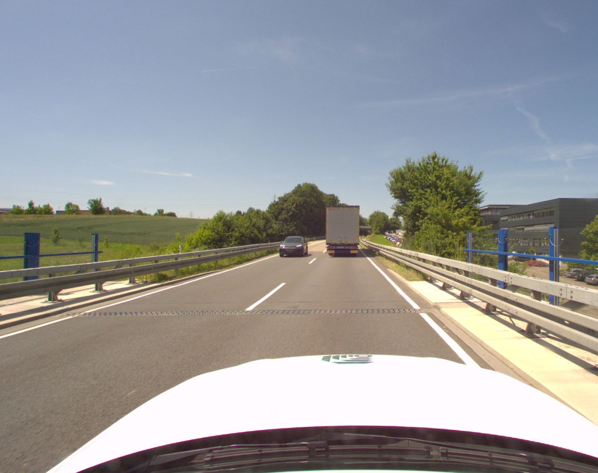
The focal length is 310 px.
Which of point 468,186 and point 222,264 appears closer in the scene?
point 222,264

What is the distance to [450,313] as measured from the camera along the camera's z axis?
5.35m

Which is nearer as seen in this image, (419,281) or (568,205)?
(419,281)

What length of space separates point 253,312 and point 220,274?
303 inches

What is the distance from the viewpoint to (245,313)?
21.3ft

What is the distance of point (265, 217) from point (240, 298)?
59625 mm

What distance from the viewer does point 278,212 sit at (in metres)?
72.6

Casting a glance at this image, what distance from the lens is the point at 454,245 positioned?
20.2 metres

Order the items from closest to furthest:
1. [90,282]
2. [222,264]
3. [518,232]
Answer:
[90,282], [222,264], [518,232]

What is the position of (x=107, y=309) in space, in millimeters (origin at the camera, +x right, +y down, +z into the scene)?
(-4147, 1587, 7572)

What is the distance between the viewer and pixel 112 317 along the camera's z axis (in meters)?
6.68

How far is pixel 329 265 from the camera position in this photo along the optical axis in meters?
17.1

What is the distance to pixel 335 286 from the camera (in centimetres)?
943

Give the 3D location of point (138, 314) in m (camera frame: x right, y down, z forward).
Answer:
(-3.18, 1.56, 6.85)

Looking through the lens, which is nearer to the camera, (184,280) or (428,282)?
(428,282)

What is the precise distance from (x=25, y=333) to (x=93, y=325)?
35.5 inches

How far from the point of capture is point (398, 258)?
45.9ft

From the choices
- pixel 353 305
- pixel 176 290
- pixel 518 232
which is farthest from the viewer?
pixel 518 232

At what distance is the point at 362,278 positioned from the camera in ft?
37.1

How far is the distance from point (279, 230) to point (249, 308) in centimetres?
6304

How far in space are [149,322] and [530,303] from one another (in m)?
6.35

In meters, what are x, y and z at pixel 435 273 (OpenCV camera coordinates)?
(3.76, 0.98, 8.05)

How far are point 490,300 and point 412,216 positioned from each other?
75.4ft
